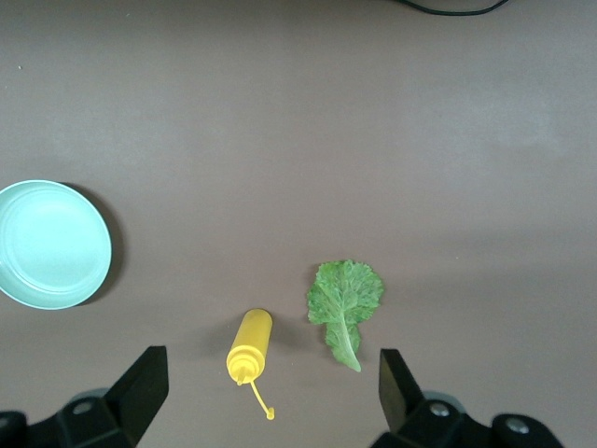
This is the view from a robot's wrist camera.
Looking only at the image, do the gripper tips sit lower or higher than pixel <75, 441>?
higher
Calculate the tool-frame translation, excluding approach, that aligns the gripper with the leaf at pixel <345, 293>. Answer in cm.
right 8.3 cm, down 8.9 cm
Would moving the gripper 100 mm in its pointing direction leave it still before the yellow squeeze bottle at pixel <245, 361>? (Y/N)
Y
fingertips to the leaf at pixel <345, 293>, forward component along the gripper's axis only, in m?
roughly 0.380 m
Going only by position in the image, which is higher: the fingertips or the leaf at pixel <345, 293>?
the leaf at pixel <345, 293>
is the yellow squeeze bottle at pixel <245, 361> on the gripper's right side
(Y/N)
N
